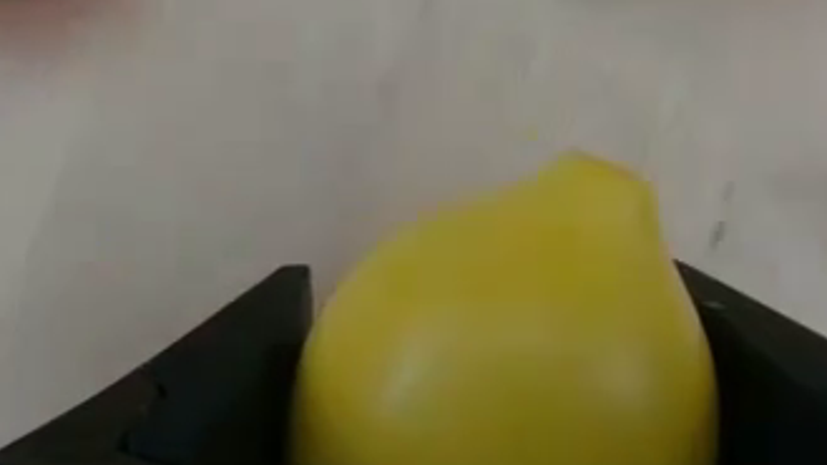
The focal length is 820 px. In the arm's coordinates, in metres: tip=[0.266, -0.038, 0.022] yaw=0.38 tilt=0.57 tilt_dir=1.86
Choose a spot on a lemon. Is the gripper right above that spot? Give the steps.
Lemon: pixel (501, 383)
Where the gripper would land: (460, 300)
Offset right in the picture ≈ -0.002 m
Offset up in the picture ≈ -0.009 m
Picture right, in the arm's axes = (cos(yaw), sin(yaw)) = (cos(0.38), sin(0.38)) = (0.929, 0.371)
Picture up, in the arm's axes = (-sin(yaw), cos(yaw)) = (-0.371, 0.929)
Move = offset right × picture right + offset up × picture up = -0.002 × (0.929, 0.371) + (-0.009) × (-0.371, 0.929) = (0.001, -0.009) m
Target = tip + move = (0.266, -0.038) + (0.001, -0.009) = (0.267, -0.047) m
Distance to move = √(0.001² + (-0.009)²) = 0.009 m
Lined up (within 0.02 m)? 0.009 < 0.02, so yes
